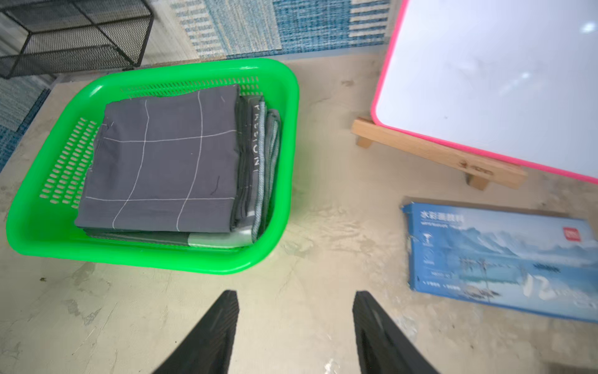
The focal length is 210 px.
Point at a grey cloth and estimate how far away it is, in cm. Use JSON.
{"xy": [160, 179], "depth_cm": 30.5}
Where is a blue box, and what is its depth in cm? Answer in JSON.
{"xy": [520, 261], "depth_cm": 23.2}
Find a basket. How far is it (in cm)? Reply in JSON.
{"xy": [63, 168], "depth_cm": 31.9}
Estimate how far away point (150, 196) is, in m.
0.295
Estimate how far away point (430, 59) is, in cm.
21.3
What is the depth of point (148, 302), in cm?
30.4
